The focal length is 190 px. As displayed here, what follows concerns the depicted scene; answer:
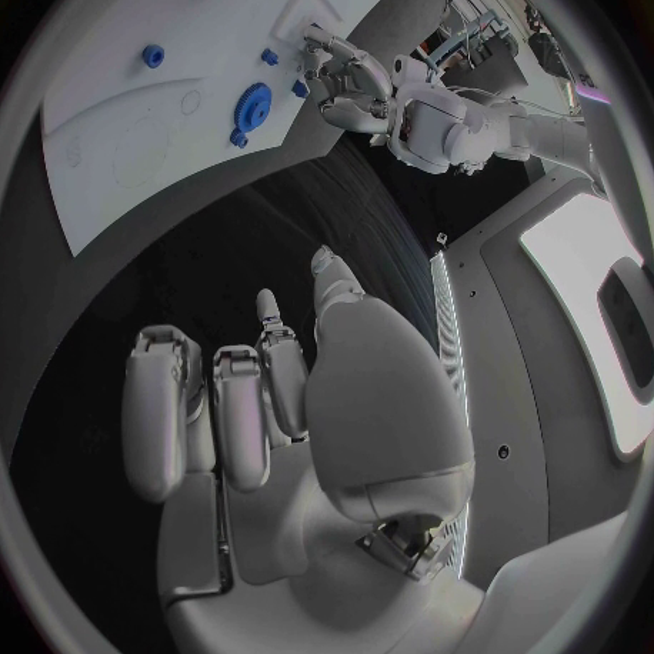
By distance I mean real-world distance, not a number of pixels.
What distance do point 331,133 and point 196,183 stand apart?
514mm

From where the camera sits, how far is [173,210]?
198 mm

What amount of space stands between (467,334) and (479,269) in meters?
0.879

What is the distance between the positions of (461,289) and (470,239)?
0.976 meters

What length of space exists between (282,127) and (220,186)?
0.144m

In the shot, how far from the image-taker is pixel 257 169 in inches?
13.35

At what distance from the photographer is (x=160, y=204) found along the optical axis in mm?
168

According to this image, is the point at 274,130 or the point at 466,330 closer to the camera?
the point at 274,130

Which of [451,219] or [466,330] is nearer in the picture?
[466,330]

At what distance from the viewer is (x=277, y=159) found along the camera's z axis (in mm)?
379

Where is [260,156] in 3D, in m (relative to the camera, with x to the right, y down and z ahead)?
(-0.129, -0.272, 0.311)

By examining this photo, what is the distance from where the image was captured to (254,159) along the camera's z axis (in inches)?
11.84

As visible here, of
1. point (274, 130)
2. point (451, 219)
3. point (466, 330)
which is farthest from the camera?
point (451, 219)

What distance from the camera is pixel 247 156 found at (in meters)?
0.274

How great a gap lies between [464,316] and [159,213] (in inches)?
88.61

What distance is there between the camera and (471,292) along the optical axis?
181.0cm

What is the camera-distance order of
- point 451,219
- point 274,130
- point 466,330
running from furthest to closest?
point 451,219 > point 466,330 > point 274,130

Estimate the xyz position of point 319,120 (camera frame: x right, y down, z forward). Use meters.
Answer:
(-0.016, -0.417, 0.380)

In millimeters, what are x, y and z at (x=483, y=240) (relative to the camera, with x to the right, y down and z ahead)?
(2179, -958, 2073)

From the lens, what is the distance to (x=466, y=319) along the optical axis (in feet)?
5.493

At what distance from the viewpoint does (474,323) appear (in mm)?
1559

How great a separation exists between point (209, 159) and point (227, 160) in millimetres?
55
